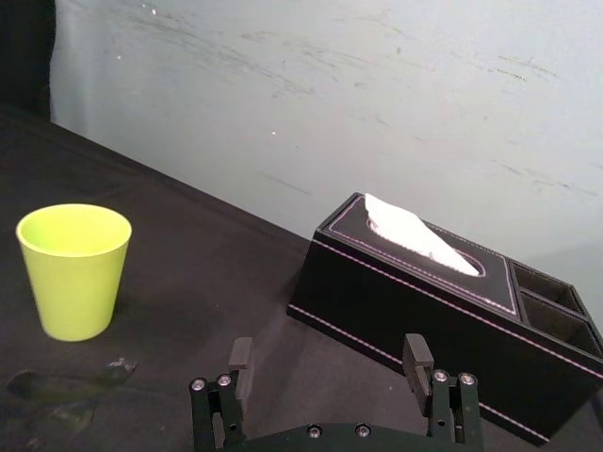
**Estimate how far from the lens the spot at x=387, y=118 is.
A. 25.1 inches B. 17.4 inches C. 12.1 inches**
A

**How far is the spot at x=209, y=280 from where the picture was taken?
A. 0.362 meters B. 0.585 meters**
A

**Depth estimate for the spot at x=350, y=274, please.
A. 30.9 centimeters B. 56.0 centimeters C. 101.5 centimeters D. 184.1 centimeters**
A

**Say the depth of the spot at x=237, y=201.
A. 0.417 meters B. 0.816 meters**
B

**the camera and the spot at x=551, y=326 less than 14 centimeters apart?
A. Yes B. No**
B

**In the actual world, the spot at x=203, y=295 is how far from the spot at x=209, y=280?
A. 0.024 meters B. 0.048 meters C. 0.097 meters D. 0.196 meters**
A

